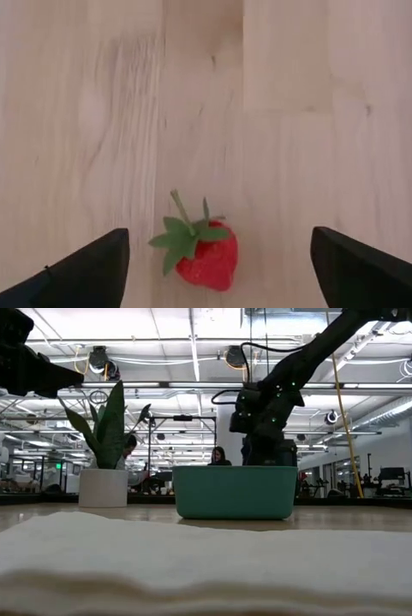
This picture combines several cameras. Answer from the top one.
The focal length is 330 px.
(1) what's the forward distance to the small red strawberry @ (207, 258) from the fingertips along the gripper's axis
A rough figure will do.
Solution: 2 cm or so.
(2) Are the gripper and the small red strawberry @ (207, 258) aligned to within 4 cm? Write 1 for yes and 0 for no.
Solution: 1
